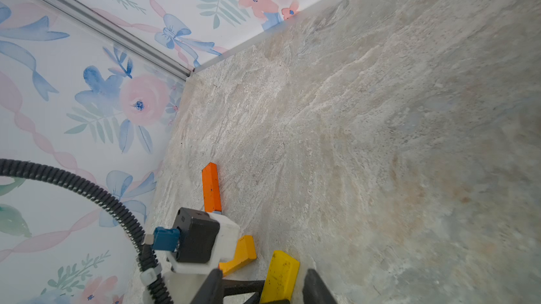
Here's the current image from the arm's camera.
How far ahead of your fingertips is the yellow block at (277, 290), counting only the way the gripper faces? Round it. 9 cm
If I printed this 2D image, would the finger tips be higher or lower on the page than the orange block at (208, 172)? lower
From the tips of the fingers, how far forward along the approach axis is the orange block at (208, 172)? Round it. 28 cm
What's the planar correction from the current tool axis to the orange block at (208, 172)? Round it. left by 10 cm and down by 11 cm
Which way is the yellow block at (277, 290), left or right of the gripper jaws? right
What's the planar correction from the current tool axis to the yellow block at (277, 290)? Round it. right by 1 cm and down by 13 cm
